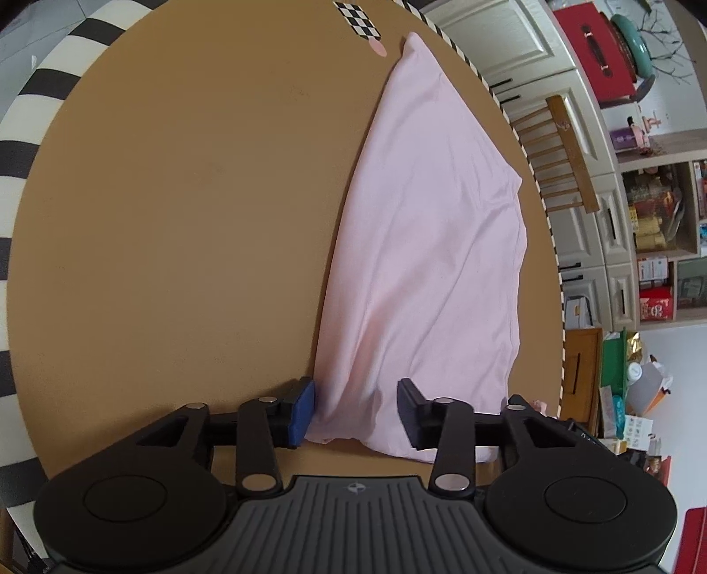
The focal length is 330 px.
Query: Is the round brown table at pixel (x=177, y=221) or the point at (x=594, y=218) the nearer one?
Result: the round brown table at pixel (x=177, y=221)
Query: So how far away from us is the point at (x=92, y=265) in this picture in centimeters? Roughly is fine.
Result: 10cm
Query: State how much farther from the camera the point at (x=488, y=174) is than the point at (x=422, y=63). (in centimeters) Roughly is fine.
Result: 7cm
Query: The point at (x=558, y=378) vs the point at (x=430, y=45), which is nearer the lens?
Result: the point at (x=430, y=45)
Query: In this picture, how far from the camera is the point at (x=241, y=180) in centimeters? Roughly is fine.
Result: 15cm
